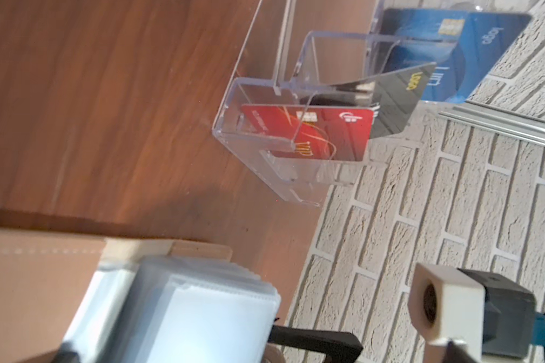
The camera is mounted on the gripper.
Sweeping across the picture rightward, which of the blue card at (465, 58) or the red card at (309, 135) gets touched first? The red card.
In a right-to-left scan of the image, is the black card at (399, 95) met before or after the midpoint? Before.
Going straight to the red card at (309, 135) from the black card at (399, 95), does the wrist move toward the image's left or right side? Left.
